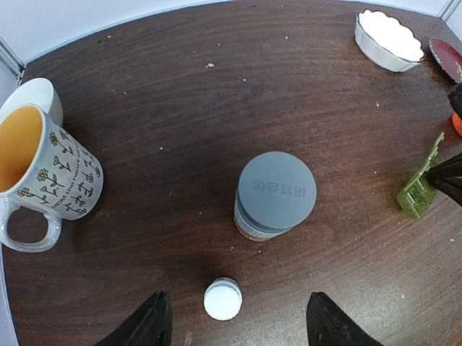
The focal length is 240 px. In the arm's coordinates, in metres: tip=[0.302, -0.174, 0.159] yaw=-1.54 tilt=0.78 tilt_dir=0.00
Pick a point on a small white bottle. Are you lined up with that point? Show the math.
Small white bottle: pixel (224, 295)
Where the gripper would land if lowered straight down: (236, 287)
Gap right in the image ~ -0.010 m
Gap up in the image ~ -0.007 m
Image right, in the arm's axes = (cos(yaw), sin(yaw)) = (cos(-1.54), sin(-1.54)) = (0.031, -1.000)
Image up, in the arm's axes = (-sin(yaw), cos(yaw)) = (1.000, 0.031)
Move = gap right * image right + gap up * image up = -0.010 * (0.031, -1.000) + (-0.007) * (1.000, 0.031) = (-0.007, 0.010) m
Target = tip + move = (0.302, -0.174) + (-0.007, 0.010) = (0.295, -0.164) m
Length of the move = sqrt((-0.007)**2 + 0.010**2) = 0.012 m
Lined up (within 0.02 m)? 0.012 < 0.02, so yes
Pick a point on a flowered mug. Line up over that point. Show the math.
Flowered mug: pixel (50, 176)
Where the gripper would land if lowered straight down: (236, 287)
Gap right in the image ~ -0.158 m
Gap up in the image ~ 0.075 m
Image right, in the arm's axes = (cos(yaw), sin(yaw)) = (cos(-1.54), sin(-1.54)) = (0.031, -1.000)
Image up, in the arm's axes = (-sin(yaw), cos(yaw)) = (1.000, 0.031)
Move = gap right * image right + gap up * image up = -0.158 * (0.031, -1.000) + 0.075 * (1.000, 0.031) = (0.070, 0.160) m
Target = tip + move = (0.302, -0.174) + (0.070, 0.160) = (0.372, -0.014) m
Length of the move = sqrt(0.070**2 + 0.160**2) = 0.175 m
Lined up before the move (within 0.02 m)? 0.175 >= 0.02, so no
